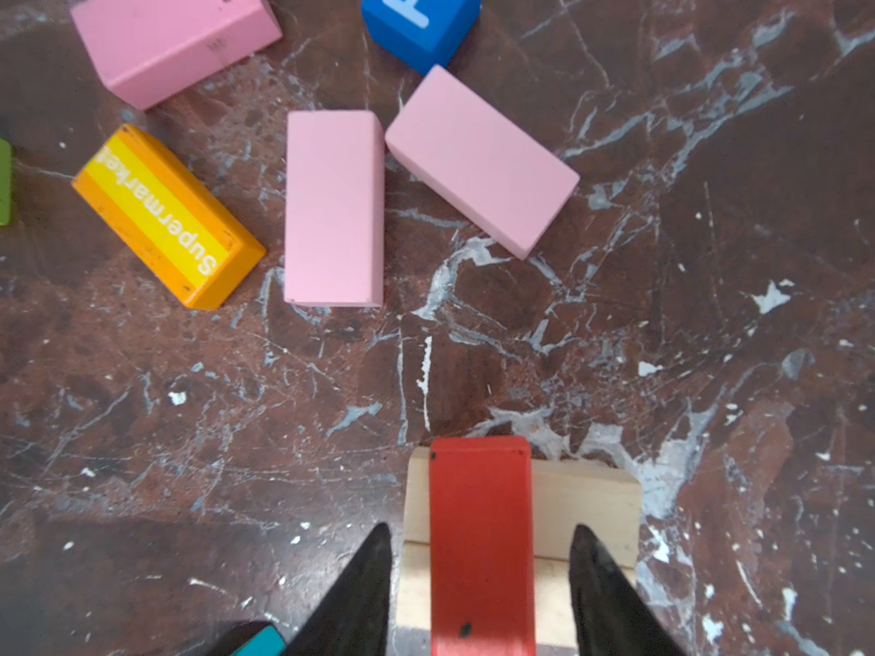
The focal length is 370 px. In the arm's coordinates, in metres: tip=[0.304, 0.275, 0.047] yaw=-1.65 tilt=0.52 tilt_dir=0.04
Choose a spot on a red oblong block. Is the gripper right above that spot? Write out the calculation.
Red oblong block: pixel (477, 468)
Where the gripper would land: (475, 529)
Error right in the picture ≈ 0.001 m
Error up in the picture ≈ 0.015 m
Picture right, in the arm's axes = (cos(yaw), sin(yaw)) = (cos(-1.65), sin(-1.65)) = (-0.079, -0.997)
Picture up, in the arm's axes = (-sin(yaw), cos(yaw)) = (0.997, -0.079)
Move = error right × picture right + error up × picture up = 0.001 × (-0.079, -0.997) + 0.015 × (0.997, -0.079) = (0.015, -0.002) m
Goal = tip + move = (0.304, 0.275) + (0.015, -0.002) = (0.319, 0.273) m
Distance to move = √(0.015² + (-0.002)²) = 0.015 m
Lined up (within 0.02 m)? 0.015 < 0.02, so yes
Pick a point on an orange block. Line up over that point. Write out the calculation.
Orange block: pixel (152, 201)
Where the gripper would land: (475, 529)
Error right in the picture ≈ -0.109 m
Error up in the picture ≈ 0.093 m
Picture right, in the arm's axes = (cos(yaw), sin(yaw)) = (cos(-1.65), sin(-1.65)) = (-0.079, -0.997)
Picture up, in the arm's axes = (-sin(yaw), cos(yaw)) = (0.997, -0.079)
Move = error right × picture right + error up × picture up = -0.109 × (-0.079, -0.997) + 0.093 × (0.997, -0.079) = (0.101, 0.101) m
Goal = tip + move = (0.304, 0.275) + (0.101, 0.101) = (0.405, 0.376) m
Distance to move = √(0.101² + 0.101²) = 0.143 m
Lined up before moving (within 0.02 m)? 0.143 ≥ 0.02, so no
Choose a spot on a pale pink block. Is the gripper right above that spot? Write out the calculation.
Pale pink block: pixel (334, 142)
Where the gripper would land: (475, 529)
Error right in the picture ≈ -0.047 m
Error up in the picture ≈ 0.110 m
Picture right, in the arm's axes = (cos(yaw), sin(yaw)) = (cos(-1.65), sin(-1.65)) = (-0.079, -0.997)
Picture up, in the arm's axes = (-sin(yaw), cos(yaw)) = (0.997, -0.079)
Move = error right × picture right + error up × picture up = -0.047 × (-0.079, -0.997) + 0.110 × (0.997, -0.079) = (0.113, 0.038) m
Goal = tip + move = (0.304, 0.275) + (0.113, 0.038) = (0.417, 0.313) m
Distance to move = √(0.113² + 0.038²) = 0.119 m
Lined up (within 0.02 m)? 0.119 ≥ 0.02, so no
